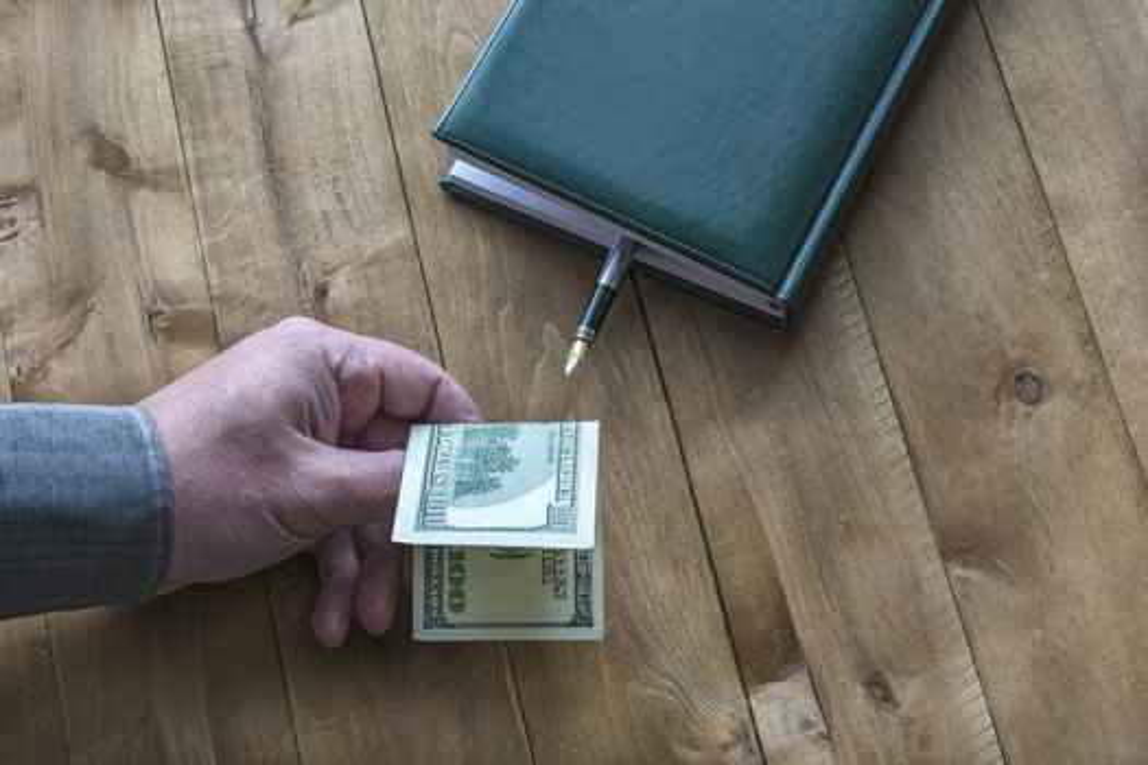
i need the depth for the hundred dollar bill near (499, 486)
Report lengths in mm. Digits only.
726
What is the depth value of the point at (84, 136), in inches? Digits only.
32.1
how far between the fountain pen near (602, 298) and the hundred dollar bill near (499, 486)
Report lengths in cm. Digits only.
8.6
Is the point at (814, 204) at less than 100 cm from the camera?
Yes
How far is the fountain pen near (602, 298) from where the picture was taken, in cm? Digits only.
76.9
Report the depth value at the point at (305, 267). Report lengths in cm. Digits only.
80.1
